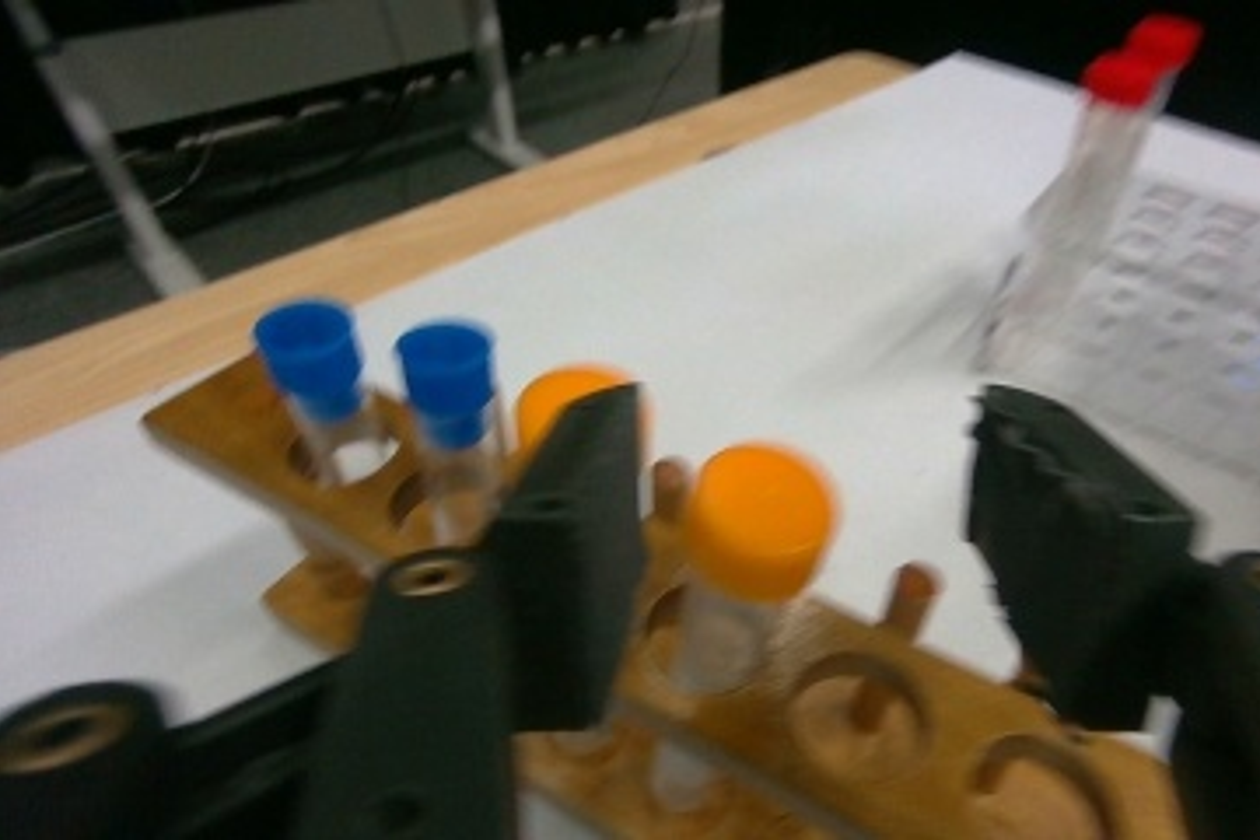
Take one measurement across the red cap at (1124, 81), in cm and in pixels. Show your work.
Physical size: about 2.1 cm
Endpoints: (1089, 63), (1148, 93)
Size in pixels = sqrt((1148 - 1089)^2 + (93 - 63)^2) = 66 px
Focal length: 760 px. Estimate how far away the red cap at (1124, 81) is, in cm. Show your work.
Distance = focal length * physical size / size in pixels = 760 * 2.1 / 66 = 24.2 cm
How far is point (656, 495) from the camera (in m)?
0.180
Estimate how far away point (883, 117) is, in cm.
52.6
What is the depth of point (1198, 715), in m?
0.068
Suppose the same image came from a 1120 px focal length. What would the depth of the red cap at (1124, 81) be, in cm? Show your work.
Distance = focal length * physical size / size in pixels = 1120 * 2.1 / 66 = 35.6 cm
